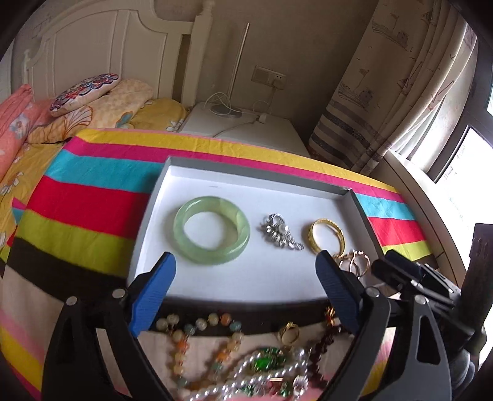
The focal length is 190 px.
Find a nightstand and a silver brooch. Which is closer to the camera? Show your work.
Nightstand: pixel (276, 134), depth ≈ 78.2 cm
Silver brooch: pixel (276, 230), depth ≈ 21.5 cm
Compare the depths: 21.5 < 78.2
Closer to the camera: silver brooch
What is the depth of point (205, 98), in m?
0.867
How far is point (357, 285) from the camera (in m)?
0.074
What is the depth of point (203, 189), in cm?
24.1
